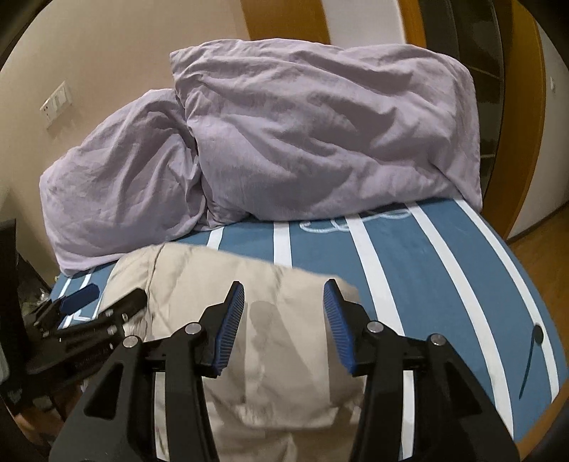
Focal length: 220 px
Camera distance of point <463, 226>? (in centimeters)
around 30.7 centimeters
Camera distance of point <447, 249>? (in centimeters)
around 28.4 centimeters
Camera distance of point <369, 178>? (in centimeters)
around 34.4 centimeters
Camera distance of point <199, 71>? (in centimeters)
around 28.2 centimeters
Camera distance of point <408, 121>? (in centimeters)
around 28.9 centimeters
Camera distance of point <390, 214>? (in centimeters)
around 36.9 centimeters
